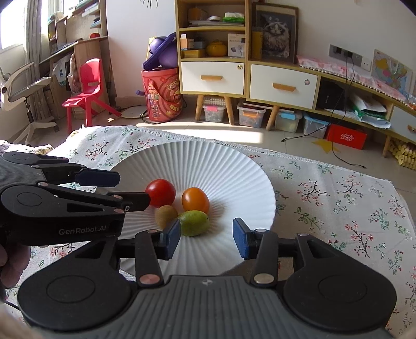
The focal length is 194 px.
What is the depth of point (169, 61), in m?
1.005
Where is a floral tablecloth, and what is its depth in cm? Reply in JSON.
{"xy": [338, 198], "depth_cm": 25.2}
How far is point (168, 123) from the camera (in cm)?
120.1
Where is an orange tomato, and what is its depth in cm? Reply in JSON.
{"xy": [195, 200], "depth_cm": 20.8}
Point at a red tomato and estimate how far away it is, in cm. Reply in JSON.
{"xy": [160, 193], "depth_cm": 21.8}
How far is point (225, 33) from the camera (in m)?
0.921
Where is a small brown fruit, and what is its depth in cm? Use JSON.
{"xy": [166, 216], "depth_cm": 20.3}
